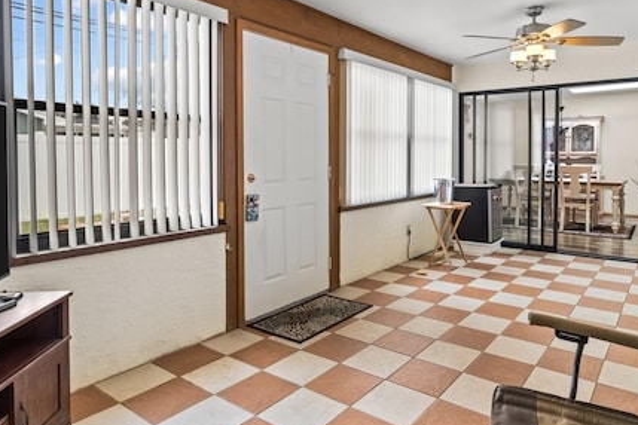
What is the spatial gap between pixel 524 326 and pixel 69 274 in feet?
9.78

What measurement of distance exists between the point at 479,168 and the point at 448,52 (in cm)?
184

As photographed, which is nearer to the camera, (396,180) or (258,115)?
(258,115)

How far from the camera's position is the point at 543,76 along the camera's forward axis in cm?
538

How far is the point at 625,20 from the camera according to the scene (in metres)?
3.90

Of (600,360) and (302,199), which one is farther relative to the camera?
(302,199)

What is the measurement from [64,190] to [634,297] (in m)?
4.44

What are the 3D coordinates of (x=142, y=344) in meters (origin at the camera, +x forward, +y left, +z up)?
(2.86, 1.05, -0.78)

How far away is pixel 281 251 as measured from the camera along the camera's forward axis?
3.73 meters

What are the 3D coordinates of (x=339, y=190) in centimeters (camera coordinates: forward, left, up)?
(428, -22, 22)

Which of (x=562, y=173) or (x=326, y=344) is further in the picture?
(x=562, y=173)

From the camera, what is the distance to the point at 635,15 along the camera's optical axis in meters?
3.77

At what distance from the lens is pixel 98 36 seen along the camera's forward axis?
2534 millimetres

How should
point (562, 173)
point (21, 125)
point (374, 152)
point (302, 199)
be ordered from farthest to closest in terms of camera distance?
1. point (562, 173)
2. point (374, 152)
3. point (302, 199)
4. point (21, 125)

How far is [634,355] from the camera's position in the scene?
8.85 feet

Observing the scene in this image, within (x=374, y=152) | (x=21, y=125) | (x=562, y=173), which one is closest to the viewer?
(x=21, y=125)

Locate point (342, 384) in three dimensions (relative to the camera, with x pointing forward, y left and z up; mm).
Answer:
(2546, -145, -950)

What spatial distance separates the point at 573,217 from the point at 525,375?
241 inches

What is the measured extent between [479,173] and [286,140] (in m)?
3.75

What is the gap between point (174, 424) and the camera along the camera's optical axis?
226 cm

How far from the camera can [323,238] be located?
162 inches

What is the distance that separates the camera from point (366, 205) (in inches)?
182

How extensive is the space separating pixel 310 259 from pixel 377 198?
1253 mm
